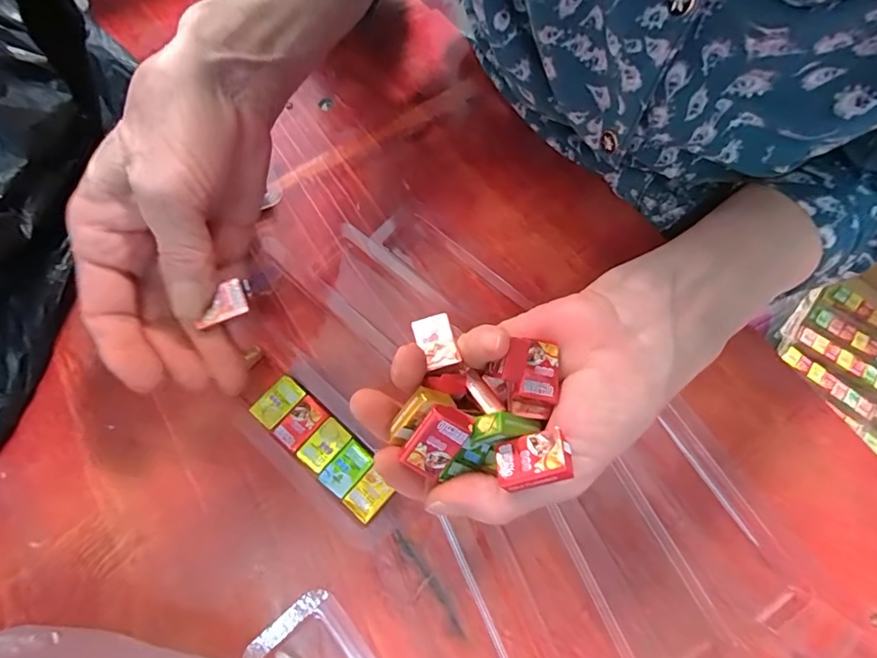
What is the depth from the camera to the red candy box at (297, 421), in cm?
23.8
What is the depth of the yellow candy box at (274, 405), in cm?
24.0
